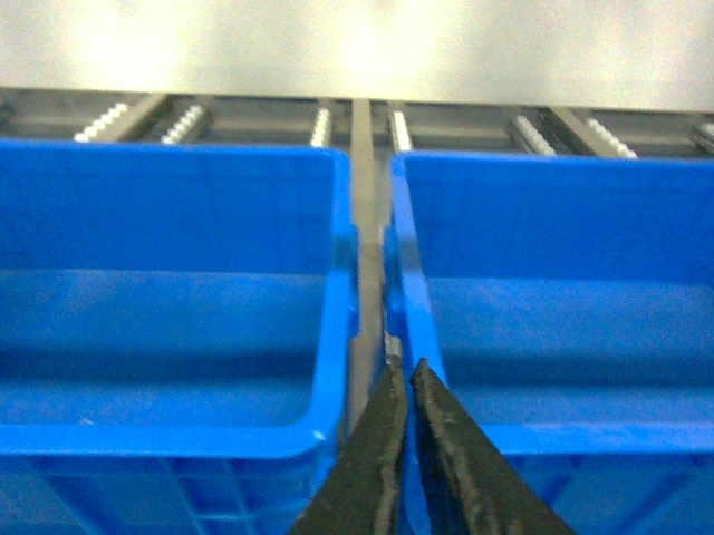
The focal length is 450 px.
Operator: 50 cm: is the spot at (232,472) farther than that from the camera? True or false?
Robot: false
